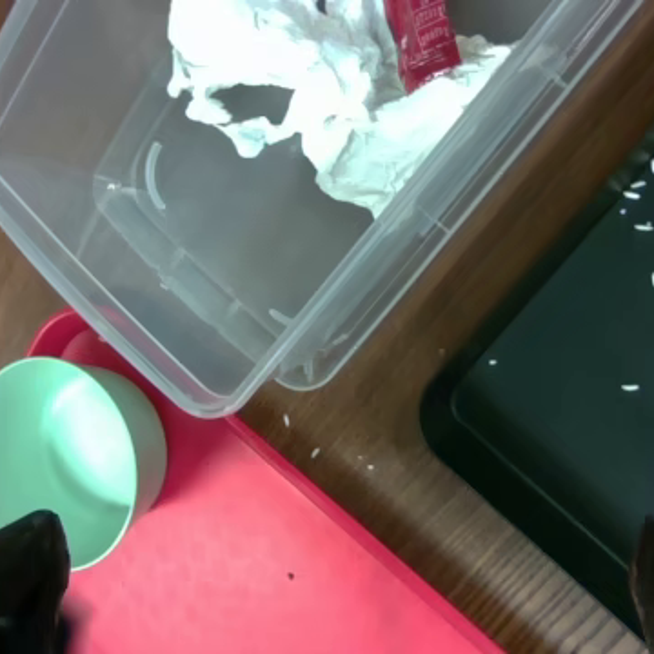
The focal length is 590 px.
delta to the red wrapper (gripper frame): right by 2.8cm / up by 6.7cm / forward by 21.0cm
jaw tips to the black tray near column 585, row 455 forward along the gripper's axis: 15.8cm
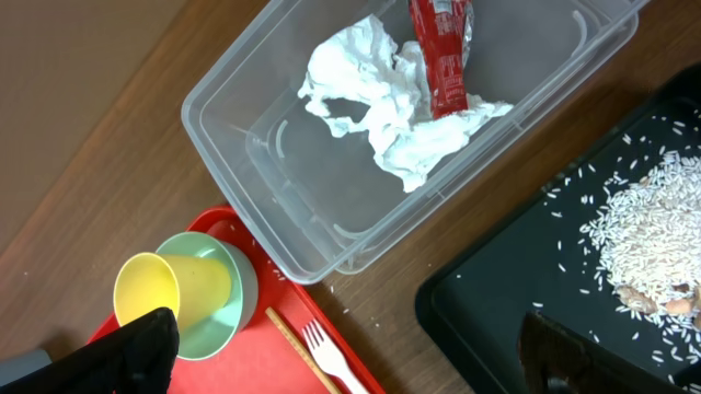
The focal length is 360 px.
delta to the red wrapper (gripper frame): right by 8.4cm / up by 8.5cm / forward by 26.1cm
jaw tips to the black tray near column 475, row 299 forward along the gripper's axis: 16.2cm
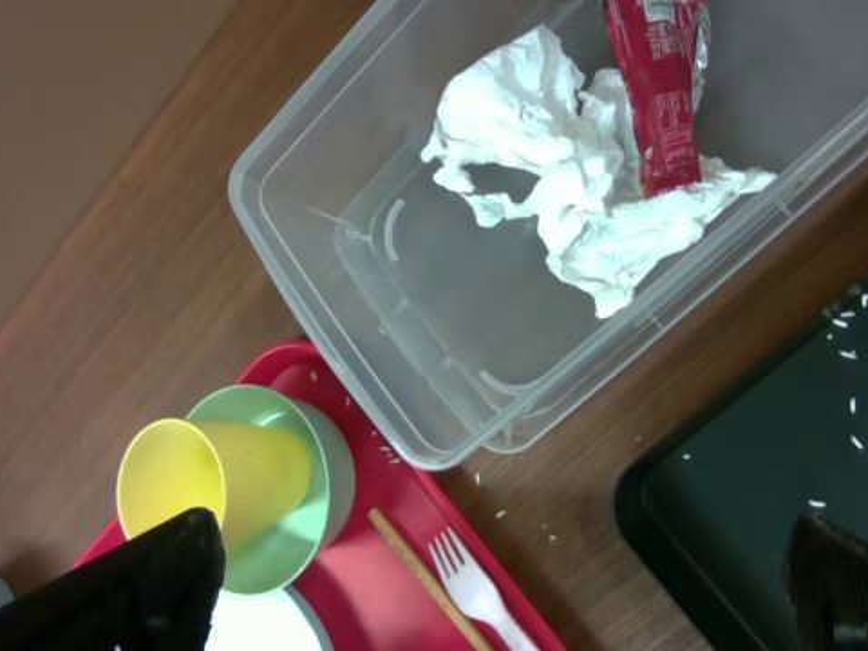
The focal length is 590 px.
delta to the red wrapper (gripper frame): right by 7.3cm / up by 8.6cm / forward by 26.3cm
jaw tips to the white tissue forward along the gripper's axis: 22.9cm
